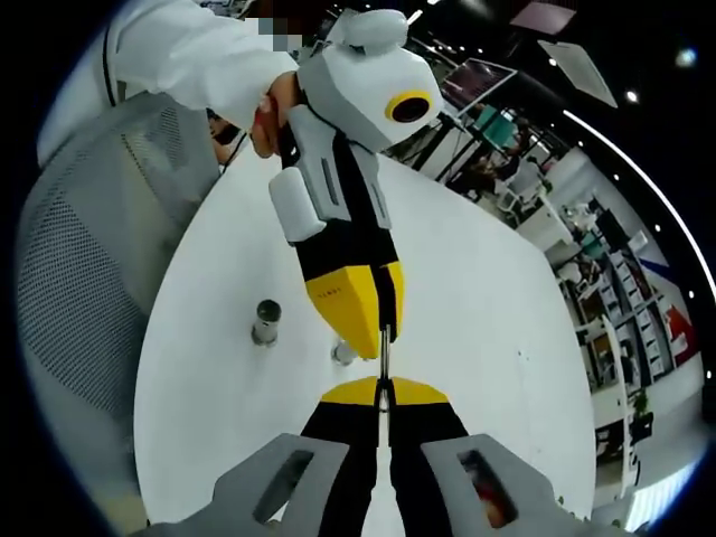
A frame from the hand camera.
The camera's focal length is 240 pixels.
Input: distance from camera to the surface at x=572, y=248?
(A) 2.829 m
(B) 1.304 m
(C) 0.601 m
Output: A
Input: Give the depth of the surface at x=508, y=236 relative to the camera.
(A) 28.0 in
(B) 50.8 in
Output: A
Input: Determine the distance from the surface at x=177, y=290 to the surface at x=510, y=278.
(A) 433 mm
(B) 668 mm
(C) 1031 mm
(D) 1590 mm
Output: B
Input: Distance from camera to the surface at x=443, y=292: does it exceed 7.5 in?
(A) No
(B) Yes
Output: B
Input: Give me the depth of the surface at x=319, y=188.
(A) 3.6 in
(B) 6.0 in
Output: A
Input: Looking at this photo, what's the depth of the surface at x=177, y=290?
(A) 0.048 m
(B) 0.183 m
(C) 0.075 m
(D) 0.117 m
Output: B
